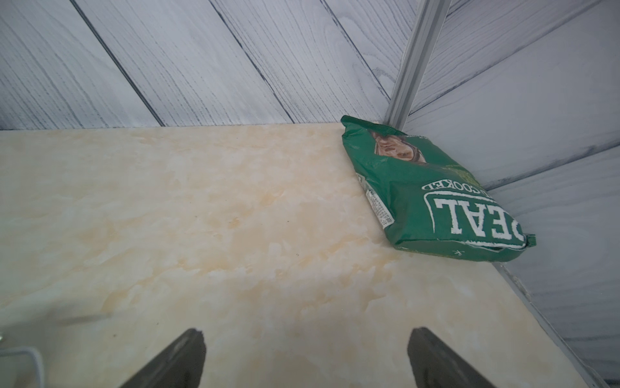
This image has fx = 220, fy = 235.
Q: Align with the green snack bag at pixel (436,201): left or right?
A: right
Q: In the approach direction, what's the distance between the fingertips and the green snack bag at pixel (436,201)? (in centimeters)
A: 12.3
